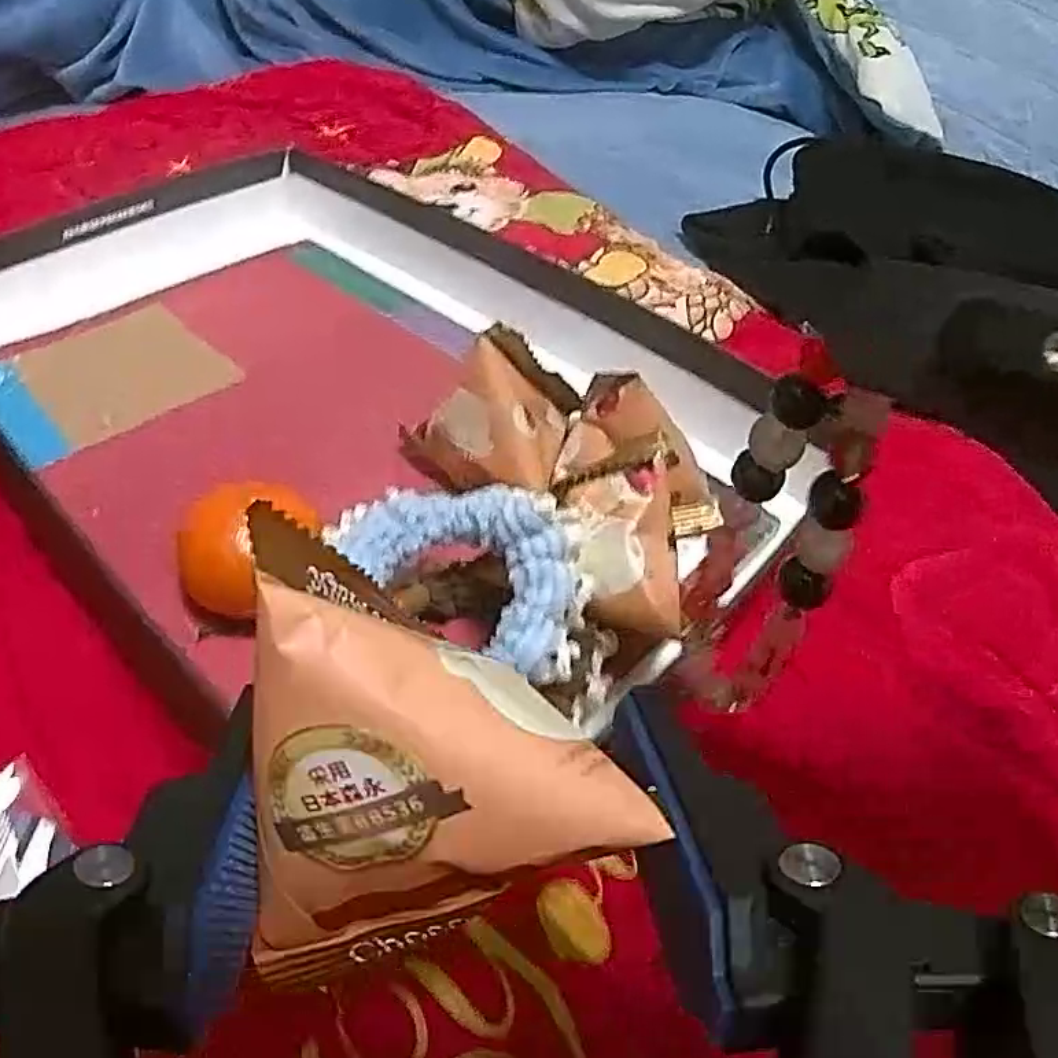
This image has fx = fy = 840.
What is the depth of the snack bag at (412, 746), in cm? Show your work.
Real size ≈ 3.7 cm
Endpoints: (253, 747), (593, 745)
Size in pixels = √((593 - 253)² + (747 - 745)²) = 340 px
Depth = focal length × real size / size in pixels = 840 × 3.7 / 340 = 9.1 cm
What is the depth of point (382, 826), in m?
0.084
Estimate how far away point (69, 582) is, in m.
0.224
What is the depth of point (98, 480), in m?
0.255
